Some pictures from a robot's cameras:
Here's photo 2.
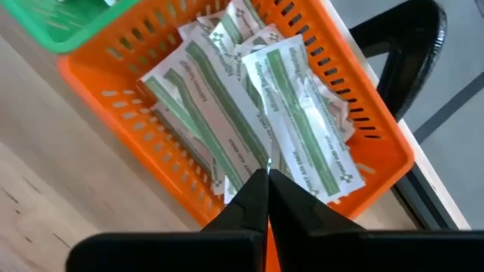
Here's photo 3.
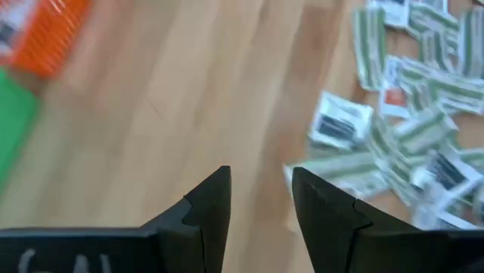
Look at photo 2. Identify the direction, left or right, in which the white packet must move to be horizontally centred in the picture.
left

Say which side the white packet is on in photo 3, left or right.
right

